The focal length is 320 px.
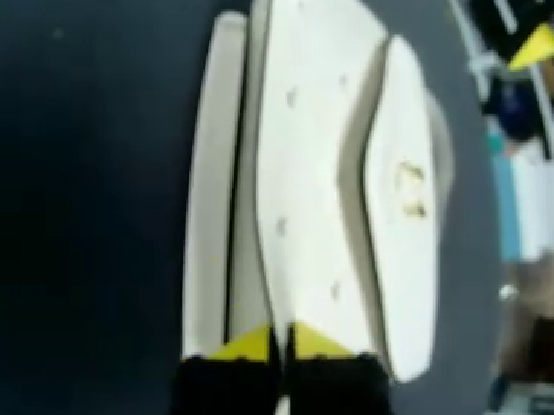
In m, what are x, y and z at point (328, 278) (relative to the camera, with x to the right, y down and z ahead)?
(0.020, 0.028, 0.126)

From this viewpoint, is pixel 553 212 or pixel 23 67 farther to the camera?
pixel 553 212

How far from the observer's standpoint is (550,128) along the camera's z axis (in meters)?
1.814

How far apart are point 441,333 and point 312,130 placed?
9.69 inches

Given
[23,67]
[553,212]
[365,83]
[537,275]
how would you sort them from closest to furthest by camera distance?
1. [23,67]
2. [365,83]
3. [553,212]
4. [537,275]

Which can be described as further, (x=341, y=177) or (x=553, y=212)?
(x=553, y=212)

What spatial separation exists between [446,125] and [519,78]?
3067mm

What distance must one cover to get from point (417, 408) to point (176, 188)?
0.891 ft

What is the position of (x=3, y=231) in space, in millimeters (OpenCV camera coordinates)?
(-107, 10, 94)

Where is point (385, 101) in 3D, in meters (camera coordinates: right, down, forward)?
(0.055, -0.054, 0.153)

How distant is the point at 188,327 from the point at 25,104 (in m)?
0.122

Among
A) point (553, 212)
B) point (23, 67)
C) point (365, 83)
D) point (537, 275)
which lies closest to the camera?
point (23, 67)

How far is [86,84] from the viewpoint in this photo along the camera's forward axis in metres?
0.119

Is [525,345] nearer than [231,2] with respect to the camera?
No

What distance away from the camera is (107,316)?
0.115 meters

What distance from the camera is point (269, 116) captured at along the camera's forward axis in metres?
0.113

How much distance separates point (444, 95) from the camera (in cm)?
32.5

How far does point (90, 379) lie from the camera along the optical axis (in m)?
0.106

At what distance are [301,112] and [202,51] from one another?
0.242 feet

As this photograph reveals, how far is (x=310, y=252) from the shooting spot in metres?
0.121

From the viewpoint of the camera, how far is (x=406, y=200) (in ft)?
0.509

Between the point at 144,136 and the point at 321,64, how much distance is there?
0.279ft

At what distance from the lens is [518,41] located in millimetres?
121
